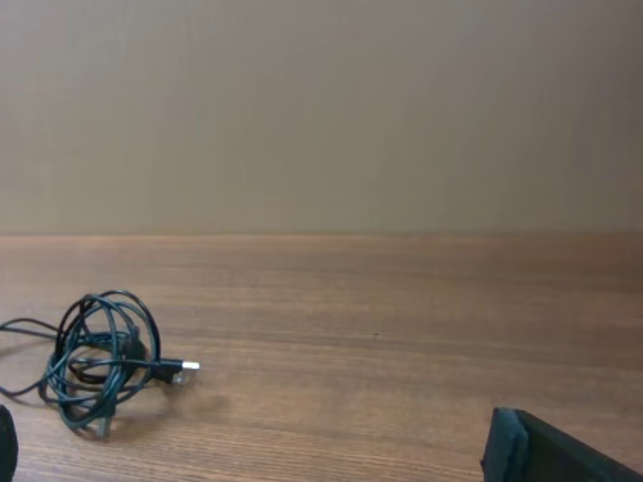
Could you tell me how far apart the surface at [94, 277] and the surface at [528, 75] really are? Report lengths in mm. A rough figure will do. Digits only.

521

Tell me the distance from the viewpoint to the surface at [591, 375]. Report lengths in mm. A rough figure will do. Digits only.

383

What's the camera depth reading for the surface at [535, 34]? Report lengths in mm. A rough figure will do. Digits only.

519

Determine whether the surface at [94, 277] is located at a distance greater than 320 mm from the camera. (Y/N)

Y

The surface at [528, 75] is how far from the camera? Report lengths in mm. A rough figure will do. Digits only.

537

